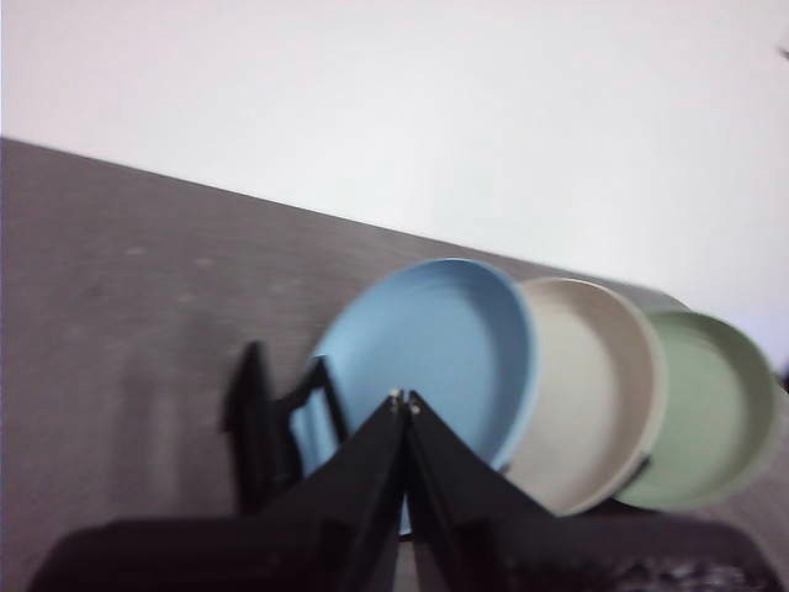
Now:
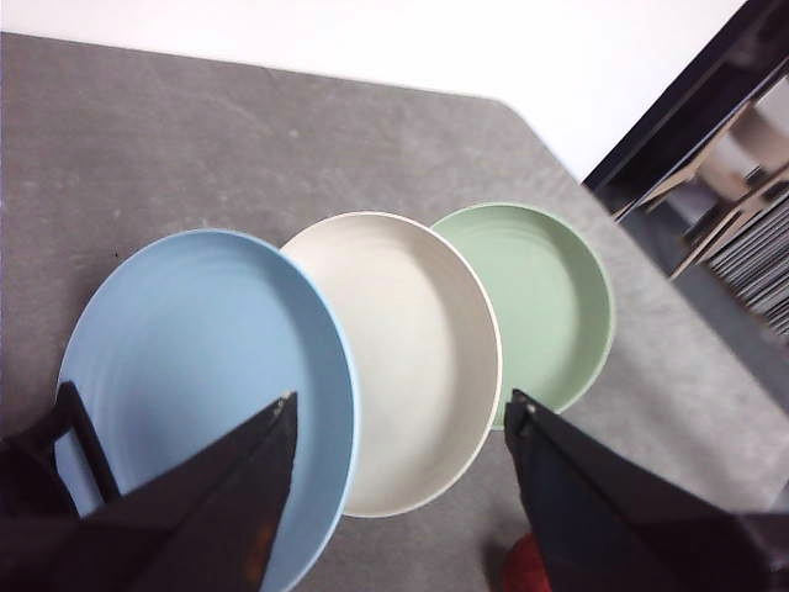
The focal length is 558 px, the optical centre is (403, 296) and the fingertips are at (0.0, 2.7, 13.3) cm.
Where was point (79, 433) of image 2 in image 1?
[328, 394]
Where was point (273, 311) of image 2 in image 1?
[478, 333]
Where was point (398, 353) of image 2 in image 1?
[568, 398]
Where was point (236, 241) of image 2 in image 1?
[463, 268]
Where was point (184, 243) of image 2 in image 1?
[422, 270]
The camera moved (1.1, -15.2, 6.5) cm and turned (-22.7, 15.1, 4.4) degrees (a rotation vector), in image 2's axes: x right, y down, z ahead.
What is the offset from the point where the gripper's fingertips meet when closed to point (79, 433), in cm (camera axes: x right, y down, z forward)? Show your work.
In image 1: (328, 394)
Lens distortion: small
With the camera's turn undone = (328, 394) rotated by (22.7, -15.1, -4.4) degrees = (166, 180)
Disparity in y = 180 - 433 = -253 px
Pixels from centre = 180 - 296 = -116 px
Depth = (focal length * move down - pixels from centre * move ahead) / disparity = (558 * (-15.2) - (-116) * 6.5) / (-253) = (-8481.6 - (-754)) / (-253) = -7727.6 / (-253) = 30.5 cm
Right of the camera ≈ -17.5 cm
Down from the camera ≈ 7.4 cm
From the fingertips = (right, down, depth) - fingertips = (-17.5, 7.4, 30.5) - (0.0, 2.7, 13.3) = (-17.5, 4.7, 17.2) cm
Would closing now pinch that exact spot? no
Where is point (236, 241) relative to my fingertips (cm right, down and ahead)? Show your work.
In image 1: (463, 268)
Lens distortion: small
With the camera's turn undone = (463, 268) rotated by (22.7, -15.1, -4.4) degrees = (300, 27)
Disparity in y = 27 - 241 = -214 px
Pixels from centre = 27 - 296 = -269 px
Depth = (focal length * move down - pixels from centre * move ahead) / disparity = (558 * (-15.2) - (-269) * 6.5) / (-214) = (-8481.6 - (-1748.5)) / (-214) = -6733.1 / (-214) = 31.5 cm
Right of the camera = (x - centre x) * depth / focal length = (236 - 403) * 31.5 / 558 = -9.4 cm
Down from the camera = (y - centre y) * depth / focal length = (241 - 296) * 31.5 / 558 = -3.1 cm
From the fingertips = (right, down, depth) - fingertips = (-9.4, -3.1, 31.5) - (0.0, 2.7, 13.3) = (-9.4, -5.8, 18.2) cm
Would closing now pinch that exact spot? no
